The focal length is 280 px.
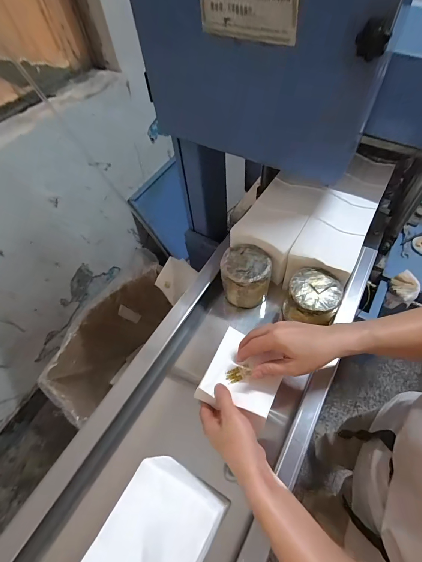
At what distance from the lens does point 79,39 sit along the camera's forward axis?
108.1 cm

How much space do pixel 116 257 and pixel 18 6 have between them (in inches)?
35.19

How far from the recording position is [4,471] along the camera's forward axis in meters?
1.254

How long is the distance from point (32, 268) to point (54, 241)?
0.128 metres

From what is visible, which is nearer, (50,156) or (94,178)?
(50,156)

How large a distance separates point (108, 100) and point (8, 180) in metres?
0.472

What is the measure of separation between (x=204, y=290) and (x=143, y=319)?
18.29 inches

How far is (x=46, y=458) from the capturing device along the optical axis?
4.359ft

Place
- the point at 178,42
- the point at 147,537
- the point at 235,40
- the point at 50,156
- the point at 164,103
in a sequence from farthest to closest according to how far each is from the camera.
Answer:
1. the point at 50,156
2. the point at 164,103
3. the point at 178,42
4. the point at 235,40
5. the point at 147,537

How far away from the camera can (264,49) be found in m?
0.435

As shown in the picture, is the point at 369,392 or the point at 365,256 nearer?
the point at 365,256

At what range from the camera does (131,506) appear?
33.5cm

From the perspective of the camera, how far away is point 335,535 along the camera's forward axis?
535 millimetres

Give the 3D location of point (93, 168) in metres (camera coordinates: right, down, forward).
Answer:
(-0.447, -0.438, 1.187)

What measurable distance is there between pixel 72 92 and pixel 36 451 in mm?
1480

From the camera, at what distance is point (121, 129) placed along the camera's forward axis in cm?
122.3

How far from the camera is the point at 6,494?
1.259 metres

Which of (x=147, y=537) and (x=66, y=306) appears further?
(x=66, y=306)

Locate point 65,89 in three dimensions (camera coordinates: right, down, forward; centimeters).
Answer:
(-48.2, -64.8, 105.5)

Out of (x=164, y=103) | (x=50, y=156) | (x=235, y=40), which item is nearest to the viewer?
(x=235, y=40)

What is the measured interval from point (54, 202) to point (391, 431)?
1.223 meters

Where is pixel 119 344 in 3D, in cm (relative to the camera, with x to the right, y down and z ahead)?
(-29.6, 21.9, 96.9)

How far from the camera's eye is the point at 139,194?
4.529ft
